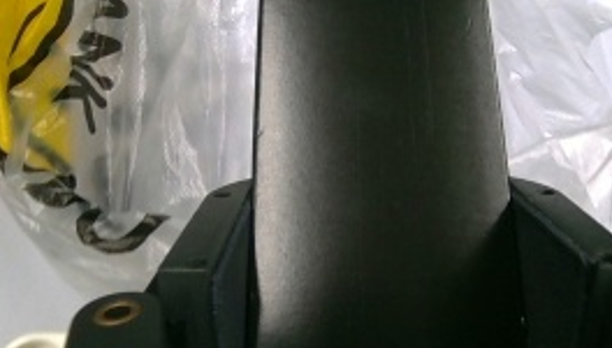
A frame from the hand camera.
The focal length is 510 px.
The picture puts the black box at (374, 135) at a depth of 94mm.
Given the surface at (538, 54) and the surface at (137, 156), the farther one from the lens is the surface at (538, 54).
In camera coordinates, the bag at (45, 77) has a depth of 206mm.
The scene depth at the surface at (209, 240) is 78mm.
